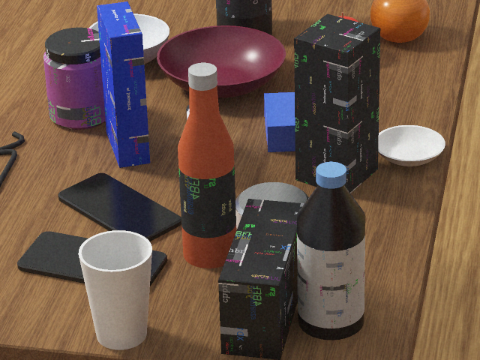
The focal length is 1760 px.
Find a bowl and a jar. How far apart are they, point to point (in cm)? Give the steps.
Bowl: pixel (229, 52), depth ≈ 233.1 cm
Jar: pixel (74, 78), depth ≈ 214.9 cm
Gap across the image ≈ 19.3 cm
Depth gap = 233.1 − 214.9 = 18.2 cm
Distance = √(gap across the image² + depth gap²) = √(19.3² + 18.2²) = 26.5 cm
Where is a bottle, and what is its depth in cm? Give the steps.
Location: (331, 258)
Opposite edges: (297, 251), (364, 251)
Apparent size = 364 − 297 = 67 px
Physical size ≈ 6.8 cm
Distance = focal length × physical size ÷ apparent size = 1760 × 6.8 ÷ 67 = 178.6 cm
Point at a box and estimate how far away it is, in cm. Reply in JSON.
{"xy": [260, 281], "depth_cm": 174.0}
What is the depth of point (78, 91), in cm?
216.0
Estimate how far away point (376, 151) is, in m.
2.076
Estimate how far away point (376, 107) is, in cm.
204.5
